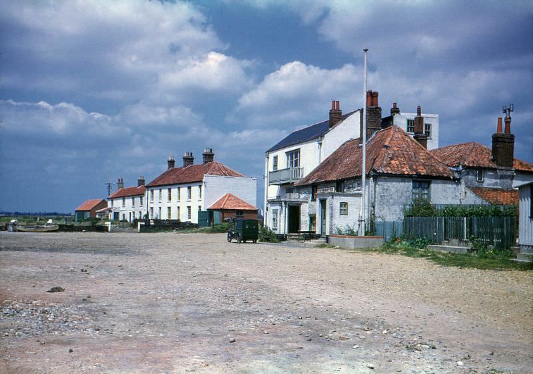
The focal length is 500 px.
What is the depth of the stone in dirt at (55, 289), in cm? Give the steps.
Edge pixels: (46, 291), (64, 289)
Real size ≈ 38.7 cm
Size in pixels = √((64 − 46)² + (291 − 289)²) = 18 px
Depth = focal length × real size ÷ size in pixels = 500 × 38.7 ÷ 18 = 1075.0 cm
